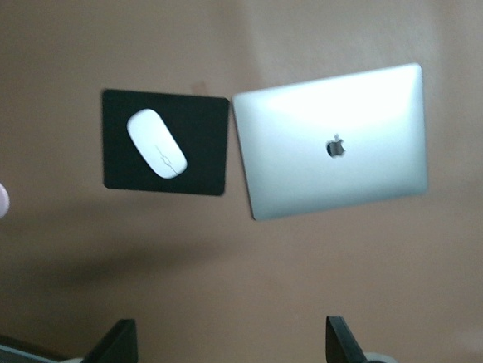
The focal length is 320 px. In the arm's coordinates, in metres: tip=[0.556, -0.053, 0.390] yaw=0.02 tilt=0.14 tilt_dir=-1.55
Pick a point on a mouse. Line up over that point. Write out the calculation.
Mouse: at (152, 137)
Going straight down, the gripper lands at: (246, 186)
Gap right in the picture ≈ -0.146 m
Gap up in the picture ≈ 0.086 m
Picture right, in the arm's axes = (cos(yaw), sin(yaw)) = (cos(0.02), sin(0.02)) = (1.000, 0.020)
Picture up, in the arm's axes = (-sin(yaw), cos(yaw)) = (-0.020, 1.000)
Move = gap right × picture right + gap up × picture up = -0.146 × (1.000, 0.020) + 0.086 × (-0.020, 1.000) = (-0.148, 0.083) m
Goal = tip + move = (0.556, -0.053) + (-0.148, 0.083) = (0.408, 0.030) m
Distance to move = √((-0.148)² + 0.083²) = 0.170 m
Lined up before the move (within 0.02 m)? 0.170 ≥ 0.02, so no
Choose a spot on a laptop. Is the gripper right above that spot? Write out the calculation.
Laptop: at (330, 143)
Going straight down, the gripper lands at: (246, 186)
Gap right in the picture ≈ 0.139 m
Gap up in the picture ≈ 0.070 m
Picture right, in the arm's axes = (cos(yaw), sin(yaw)) = (cos(0.02), sin(0.02)) = (1.000, 0.020)
Picture up, in the arm's axes = (-sin(yaw), cos(yaw)) = (-0.020, 1.000)
Move = gap right × picture right + gap up × picture up = 0.139 × (1.000, 0.020) + 0.070 × (-0.020, 1.000) = (0.138, 0.073) m
Goal = tip + move = (0.556, -0.053) + (0.138, 0.073) = (0.694, 0.020) m
Distance to move = √(0.138² + 0.073²) = 0.156 m
Lined up (within 0.02 m)? 0.156 ≥ 0.02, so no
